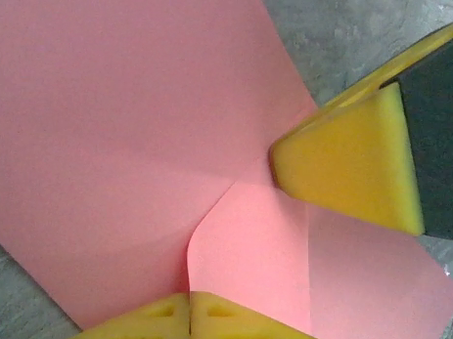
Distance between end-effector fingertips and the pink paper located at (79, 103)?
6 centimeters.
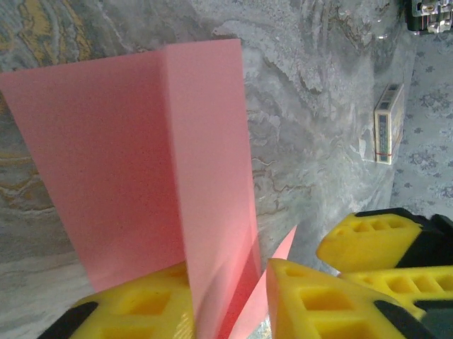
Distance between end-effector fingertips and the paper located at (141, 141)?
6 centimeters.
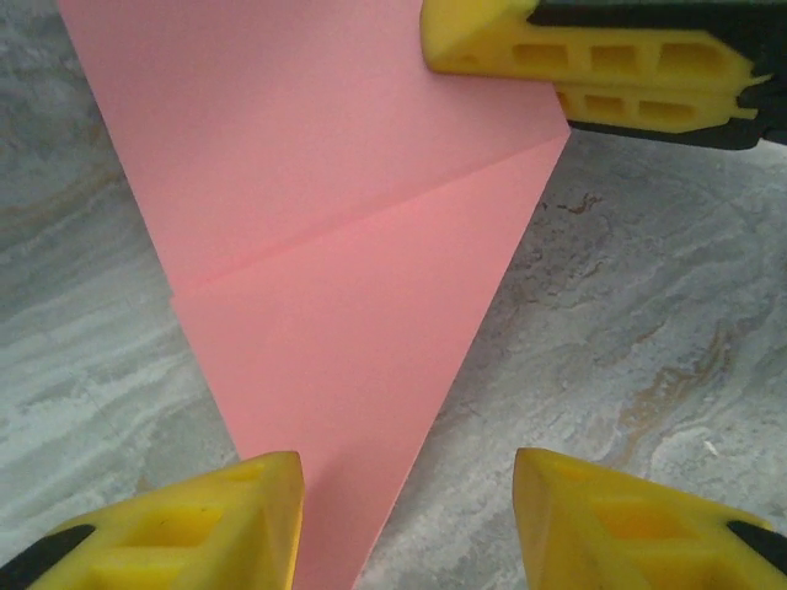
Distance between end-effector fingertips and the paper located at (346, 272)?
5 centimeters.
